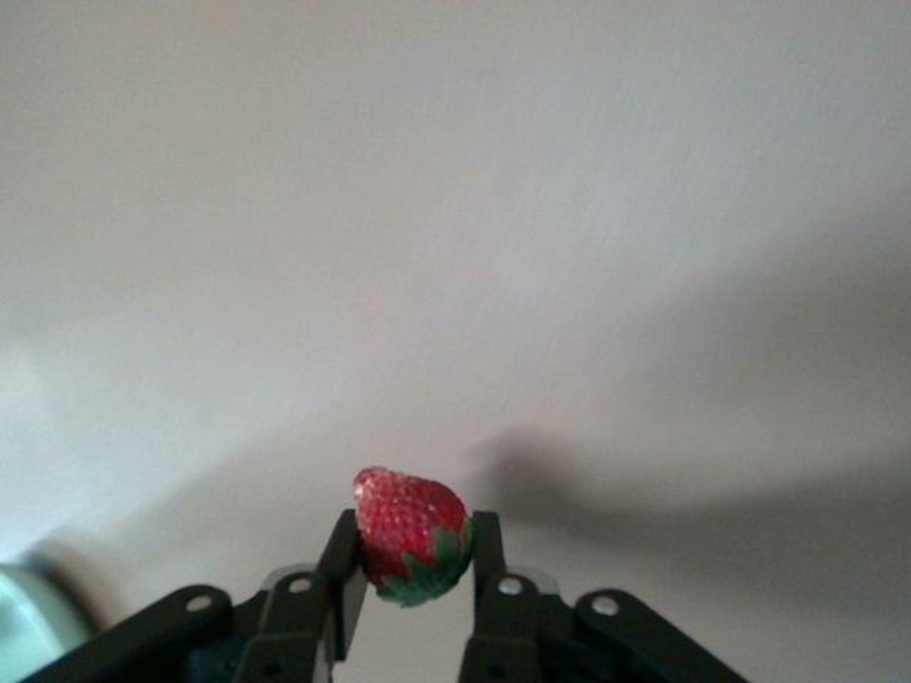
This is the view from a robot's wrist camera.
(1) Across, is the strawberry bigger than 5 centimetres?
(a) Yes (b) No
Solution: b
